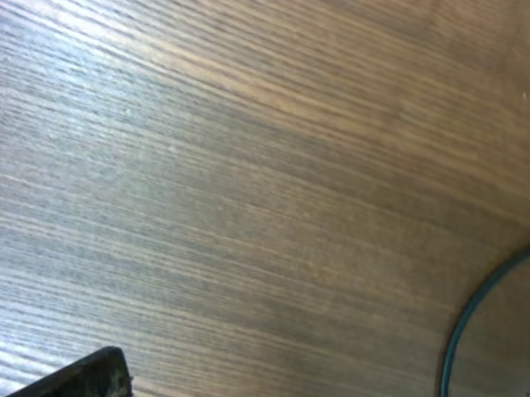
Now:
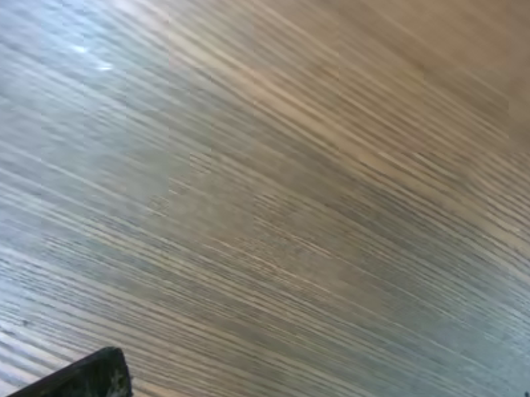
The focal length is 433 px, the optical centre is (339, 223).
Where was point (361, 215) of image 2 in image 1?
[294, 168]
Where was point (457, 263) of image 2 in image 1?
[411, 204]
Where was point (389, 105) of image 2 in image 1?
[301, 46]
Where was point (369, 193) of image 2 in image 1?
[298, 143]
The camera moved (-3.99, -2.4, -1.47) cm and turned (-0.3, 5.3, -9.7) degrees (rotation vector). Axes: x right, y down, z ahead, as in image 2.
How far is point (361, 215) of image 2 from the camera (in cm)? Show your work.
In image 1: (294, 168)
Lens distortion: small
Without the rotation = (294, 168) rotated by (0.3, -5.3, 9.7) degrees = (263, 155)
Parallax in x = 263 - 361 = -98 px
Pixels from centre = 263 - 339 = -76 px
Depth = (focal length × move right - pixels from centre × move ahead) / parallax = (433 × (-3.99) - (-76) × (-1.47)) / (-98) = (-1727.67 - 111.72) / (-98) = -1839.39 / (-98) = 18.8 cm
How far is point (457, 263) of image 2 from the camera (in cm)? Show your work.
In image 1: (411, 204)
Lens distortion: small
Without the rotation = (411, 204) rotated by (0.3, -5.3, 9.7) degrees = (373, 211)
Parallax in x = 373 - 457 = -84 px
Pixels from centre = 373 - 339 = 34 px
Depth = (focal length × move right - pixels from centre × move ahead) / parallax = (433 × (-3.99) - 34 × (-1.47)) / (-84) = (-1727.67 - (-49.98)) / (-84) = -1677.69 / (-84) = 20.0 cm
